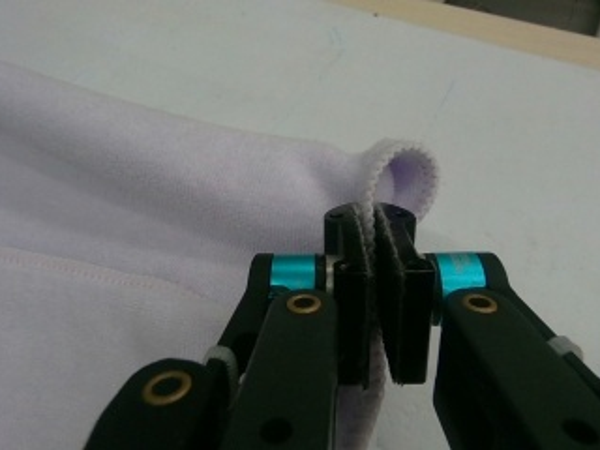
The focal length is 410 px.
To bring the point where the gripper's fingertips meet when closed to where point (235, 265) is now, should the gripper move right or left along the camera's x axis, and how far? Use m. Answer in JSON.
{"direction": "left", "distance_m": 0.040}

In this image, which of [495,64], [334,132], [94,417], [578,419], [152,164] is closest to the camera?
[578,419]

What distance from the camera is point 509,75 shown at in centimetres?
22.7

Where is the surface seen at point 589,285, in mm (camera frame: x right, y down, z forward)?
(112, 24, 150)

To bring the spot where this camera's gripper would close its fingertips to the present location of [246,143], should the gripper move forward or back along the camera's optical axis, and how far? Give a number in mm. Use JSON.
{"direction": "forward", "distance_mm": 49}

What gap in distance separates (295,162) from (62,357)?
0.110 meters

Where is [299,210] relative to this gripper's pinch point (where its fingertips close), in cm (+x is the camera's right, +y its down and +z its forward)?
(-1.6, -1.1, 3.4)

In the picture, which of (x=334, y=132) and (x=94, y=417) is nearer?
(x=94, y=417)

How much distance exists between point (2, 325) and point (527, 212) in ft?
0.711

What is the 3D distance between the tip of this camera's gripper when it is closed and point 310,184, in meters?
0.044

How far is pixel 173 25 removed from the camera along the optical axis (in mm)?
282

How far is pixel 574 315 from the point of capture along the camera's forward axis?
14.4 centimetres

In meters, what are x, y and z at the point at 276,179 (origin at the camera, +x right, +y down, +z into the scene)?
(-0.008, -0.017, 0.149)

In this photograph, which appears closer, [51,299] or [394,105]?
[51,299]

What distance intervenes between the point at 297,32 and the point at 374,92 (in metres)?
0.079

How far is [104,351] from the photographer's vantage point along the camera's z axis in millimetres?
151

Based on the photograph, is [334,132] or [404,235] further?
[334,132]

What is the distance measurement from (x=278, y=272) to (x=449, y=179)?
0.130m

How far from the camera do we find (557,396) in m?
0.049

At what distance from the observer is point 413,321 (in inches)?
3.04

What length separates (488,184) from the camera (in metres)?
0.182

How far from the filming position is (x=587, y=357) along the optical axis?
0.445 ft

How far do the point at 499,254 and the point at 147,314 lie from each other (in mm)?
139

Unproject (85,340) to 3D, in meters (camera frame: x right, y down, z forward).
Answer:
(-0.079, 0.042, 0.154)

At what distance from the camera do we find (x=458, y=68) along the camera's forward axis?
0.767 ft

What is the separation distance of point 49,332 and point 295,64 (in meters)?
0.187

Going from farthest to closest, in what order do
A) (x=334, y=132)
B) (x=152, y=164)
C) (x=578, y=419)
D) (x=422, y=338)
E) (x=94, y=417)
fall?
(x=334, y=132), (x=152, y=164), (x=94, y=417), (x=422, y=338), (x=578, y=419)
